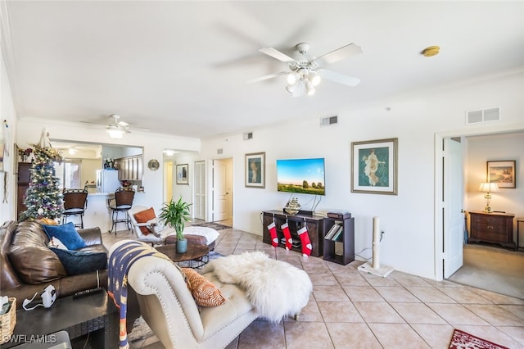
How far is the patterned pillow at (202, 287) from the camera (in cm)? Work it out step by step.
Edge pixels: (190, 268), (213, 307)
True span ≈ 33.1 cm
Span in pixels = sqrt((213 - 190)^2 + (307 - 268)^2) = 45 px
Focal length ≈ 240 px
Distance from the camera = focal length * true span / span in pixels = 240 * 33.1 / 45 = 176.5 cm
